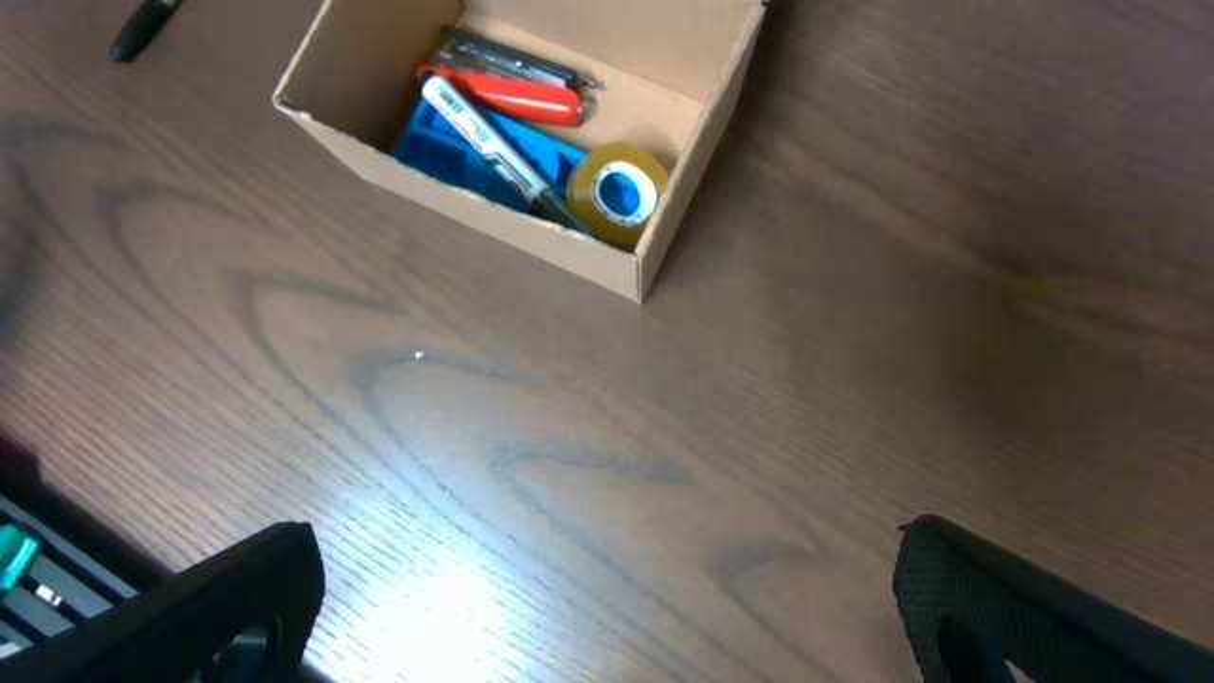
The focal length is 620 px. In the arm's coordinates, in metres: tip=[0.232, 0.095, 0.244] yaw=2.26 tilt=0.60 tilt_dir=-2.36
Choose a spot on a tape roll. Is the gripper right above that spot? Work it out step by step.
Tape roll: at (617, 181)
Going straight down, the gripper lands at: (629, 477)
Offset right in the image ≈ -0.006 m
Offset up in the image ≈ 0.161 m
Image right, in the arm's axes = (cos(yaw), sin(yaw)) = (cos(2.26), sin(2.26)) = (-0.636, 0.772)
Image up, in the arm's axes = (-sin(yaw), cos(yaw)) = (-0.772, -0.636)
Move = offset right × image right + offset up × image up = -0.006 × (-0.636, 0.772) + 0.161 × (-0.772, -0.636) = (-0.120, -0.107) m
Goal = tip + move = (0.232, 0.095) + (-0.120, -0.107) = (0.112, -0.012) m
Length of the move = √((-0.120)² + (-0.107)²) = 0.161 m
Lined up (within 0.02 m)? 0.161 ≥ 0.02, so no
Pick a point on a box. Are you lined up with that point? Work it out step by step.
Box: at (659, 50)
Going straight down, the gripper lands at: (629, 477)
Offset right in the image ≈ 0.017 m
Offset up in the image ≈ 0.237 m
Image right, in the arm's axes = (cos(yaw), sin(yaw)) = (cos(2.26), sin(2.26)) = (-0.636, 0.772)
Image up, in the arm's axes = (-sin(yaw), cos(yaw)) = (-0.772, -0.636)
Move = offset right × image right + offset up × image up = 0.017 × (-0.636, 0.772) + 0.237 × (-0.772, -0.636) = (-0.194, -0.138) m
Goal = tip + move = (0.232, 0.095) + (-0.194, -0.138) = (0.038, -0.043) m
Length of the move = √((-0.194)² + (-0.138)²) = 0.238 m
Lined up (within 0.02 m)? 0.238 ≥ 0.02, so no
